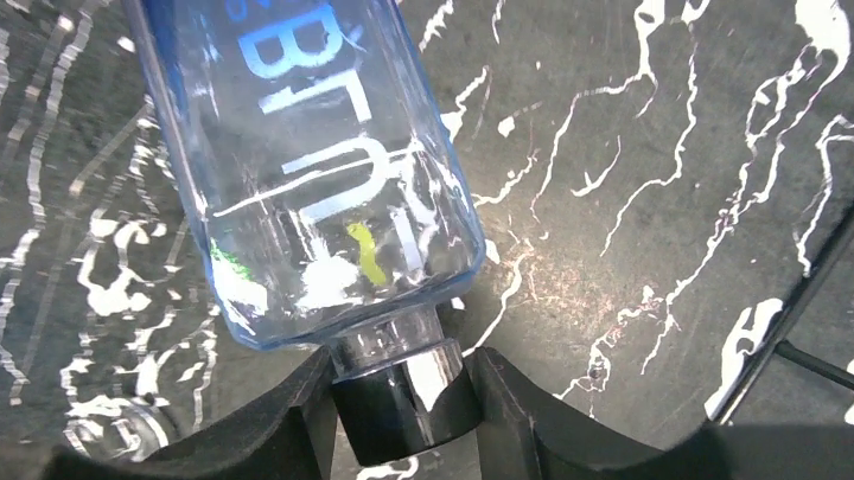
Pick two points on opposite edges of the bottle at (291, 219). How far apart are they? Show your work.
Real size ≈ 6.6 cm
Edge pixels: (202, 250), (455, 163)
Size in the image = √((455 - 202)² + (250 - 163)²) = 268 px
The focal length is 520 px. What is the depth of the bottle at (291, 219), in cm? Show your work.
Depth = focal length × real size / size in the image = 520 × 6.6 / 268 = 12.8 cm
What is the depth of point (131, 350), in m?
0.21
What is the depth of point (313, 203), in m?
0.12
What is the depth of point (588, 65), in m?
0.20
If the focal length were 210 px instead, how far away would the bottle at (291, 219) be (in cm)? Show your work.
Depth = focal length × real size / size in the image = 210 × 6.6 / 268 = 5.2 cm
